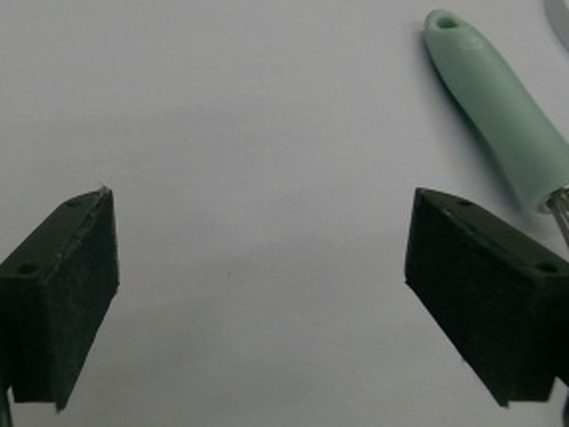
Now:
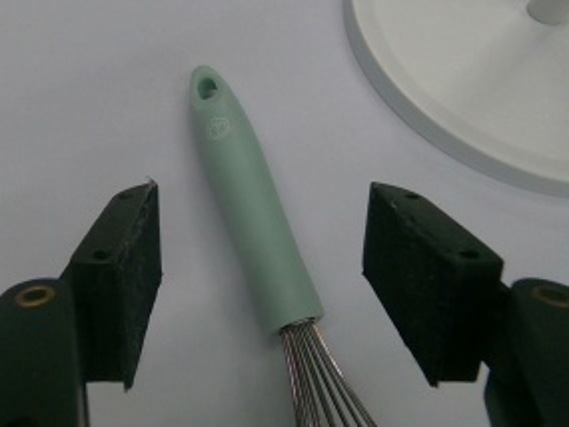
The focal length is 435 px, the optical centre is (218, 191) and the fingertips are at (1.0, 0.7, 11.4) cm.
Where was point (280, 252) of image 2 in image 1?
[540, 133]
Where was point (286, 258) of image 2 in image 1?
[547, 138]
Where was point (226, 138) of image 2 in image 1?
[478, 51]
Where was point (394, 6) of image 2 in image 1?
out of view
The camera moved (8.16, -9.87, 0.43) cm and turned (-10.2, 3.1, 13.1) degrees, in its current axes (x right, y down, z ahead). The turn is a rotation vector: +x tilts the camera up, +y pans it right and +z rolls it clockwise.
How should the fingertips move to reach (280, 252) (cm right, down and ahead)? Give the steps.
In image 1: (540, 133)
Lens distortion: small
With the camera's turn undone = (540, 133) rotated by (10.2, -3.1, -13.1) degrees = (491, -16)
Shift in y = -16 − 252 = -268 px
Pixels from centre = -16 − 191 = -207 px
Depth = (focal length × move down − pixels from centre × move ahead) / shift = (435 × (-9.87) − (-207) × 0.43) / (-268) = (-4293.45 − (-89.01)) / (-268) = -4204.44 / (-268) = 15.7 cm
Right of the camera = (x − centre x) × depth / focal length = (280 − 218) × 15.7 / 435 = 2.2 cm
Down from the camera = (y − centre y) × depth / focal length = (252 − 191) × 15.7 / 435 = 2.2 cm
Offset = (right, down, depth) − fingertips = (2.2, 2.2, 15.7) − (1.0, 0.7, 11.4) = (1.2, 1.5, 4.3) cm
Is that point where the fingertips would close? no
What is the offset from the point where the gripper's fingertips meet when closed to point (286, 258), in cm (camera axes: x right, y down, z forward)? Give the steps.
In image 1: (547, 138)
Lens distortion: small
With the camera's turn undone = (547, 138) rotated by (10.2, -3.1, -13.1) degrees = (498, -12)
Shift in y = -12 − 258 = -270 px
Pixels from centre = -12 − 191 = -203 px
Depth = (focal length × move down − pixels from centre × move ahead) / shift = (435 × (-9.87) − (-203) × 0.43) / (-270) = (-4293.45 − (-87.29)) / (-270) = -4206.16 / (-270) = 15.6 cm
Right of the camera = (x − centre x) × depth / focal length = (286 − 218) × 15.6 / 435 = 2.4 cm
Down from the camera = (y − centre y) × depth / focal length = (258 − 191) × 15.6 / 435 = 2.4 cm
Offset = (right, down, depth) − fingertips = (2.4, 2.4, 15.6) − (1.0, 0.7, 11.4) = (1.4, 1.7, 4.2) cm
Is that point where the fingertips would close? no
